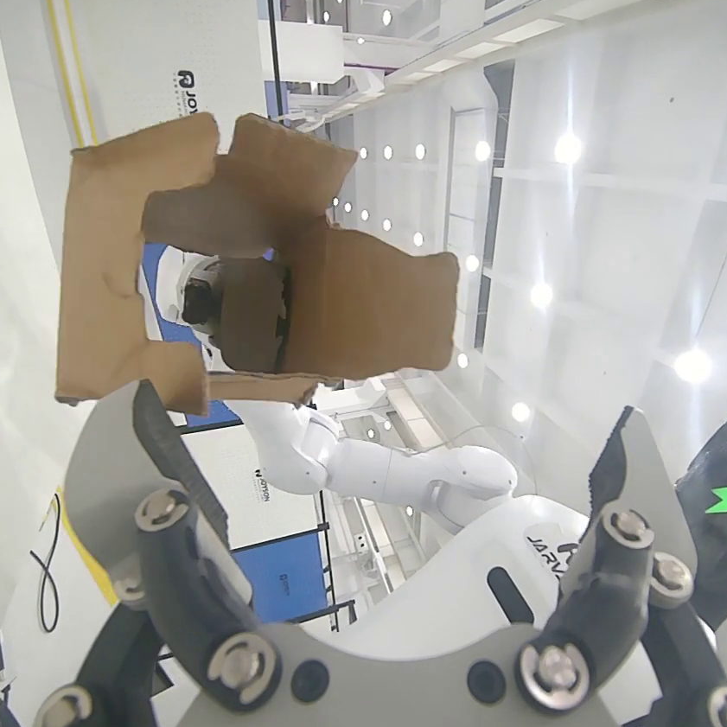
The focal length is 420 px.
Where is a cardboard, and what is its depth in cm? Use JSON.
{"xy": [369, 308], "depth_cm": 14.5}
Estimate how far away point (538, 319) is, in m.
5.279
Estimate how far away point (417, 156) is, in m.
6.515
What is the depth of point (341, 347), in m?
0.155
